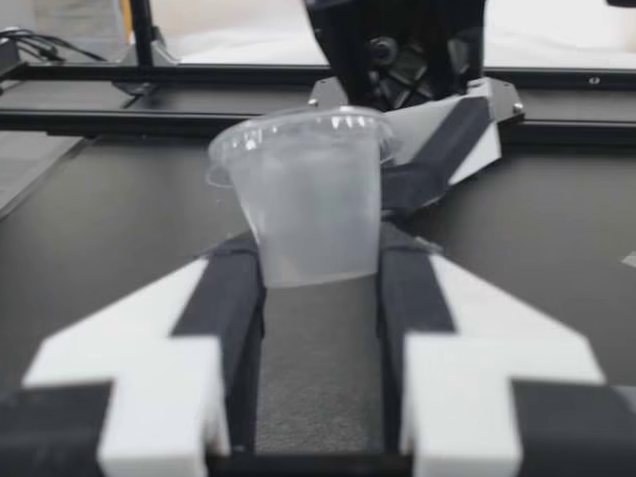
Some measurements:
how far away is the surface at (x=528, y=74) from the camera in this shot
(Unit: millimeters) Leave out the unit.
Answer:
703
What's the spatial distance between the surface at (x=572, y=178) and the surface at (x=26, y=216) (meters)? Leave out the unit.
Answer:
0.435
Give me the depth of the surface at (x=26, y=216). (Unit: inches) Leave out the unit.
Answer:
19.3
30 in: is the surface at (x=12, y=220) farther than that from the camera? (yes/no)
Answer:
No.
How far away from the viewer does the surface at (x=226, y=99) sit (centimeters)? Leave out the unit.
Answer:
72.2
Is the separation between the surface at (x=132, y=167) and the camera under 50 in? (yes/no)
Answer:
Yes.
